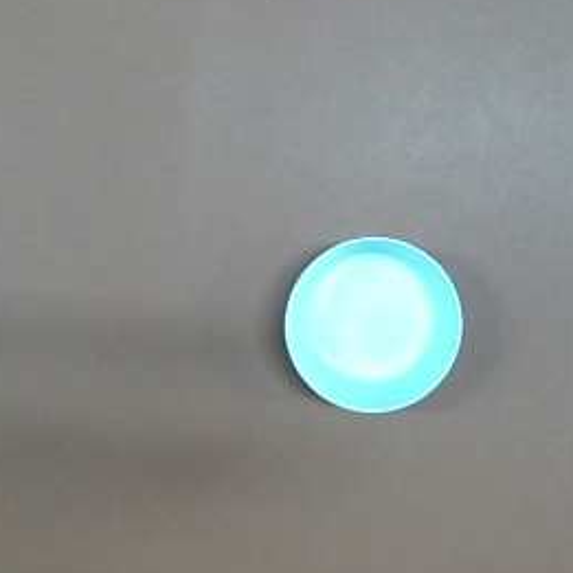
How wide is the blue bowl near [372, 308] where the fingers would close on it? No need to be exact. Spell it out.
twelve centimetres
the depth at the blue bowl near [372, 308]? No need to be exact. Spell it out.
sixty centimetres
